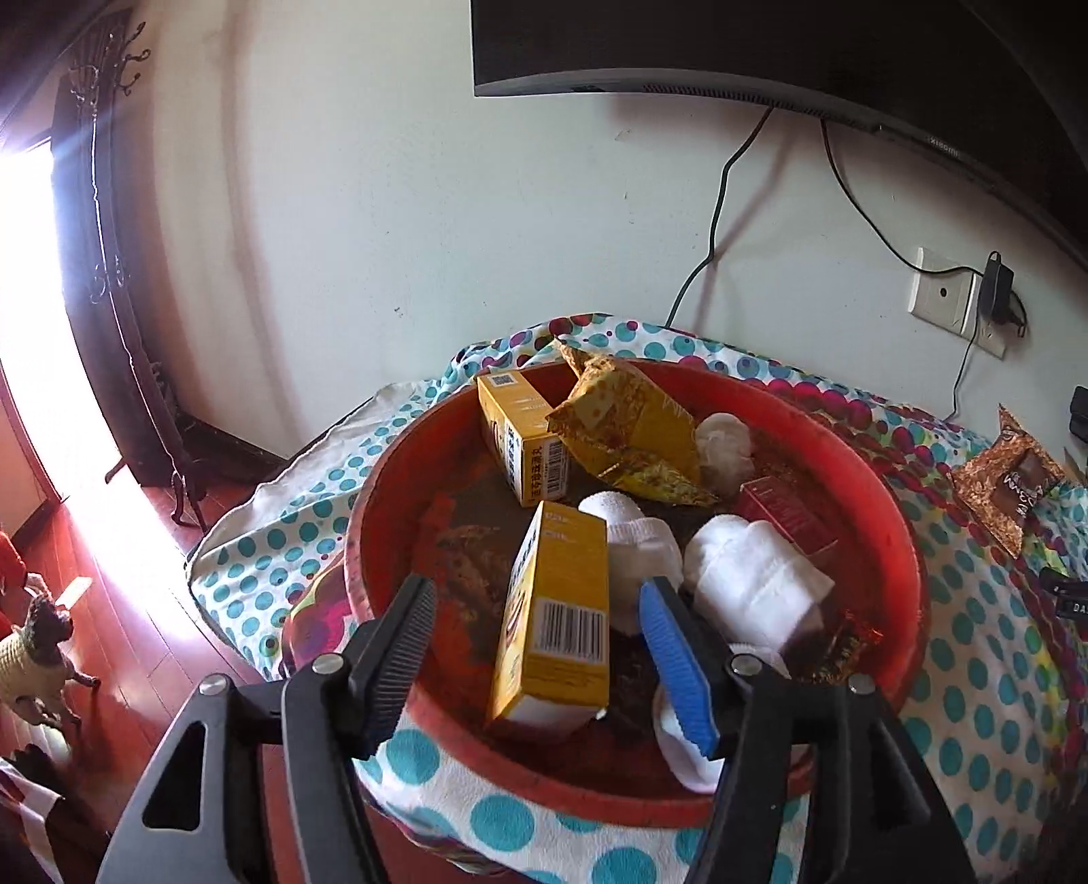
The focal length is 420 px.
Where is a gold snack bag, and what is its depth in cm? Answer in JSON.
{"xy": [617, 421], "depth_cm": 22.1}
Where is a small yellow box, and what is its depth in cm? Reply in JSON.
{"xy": [549, 685], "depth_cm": 10.7}
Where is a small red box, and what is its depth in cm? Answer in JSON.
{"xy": [768, 498], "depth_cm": 21.5}
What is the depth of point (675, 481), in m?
0.23
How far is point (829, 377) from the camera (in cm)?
41.8
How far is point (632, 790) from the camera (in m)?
0.12
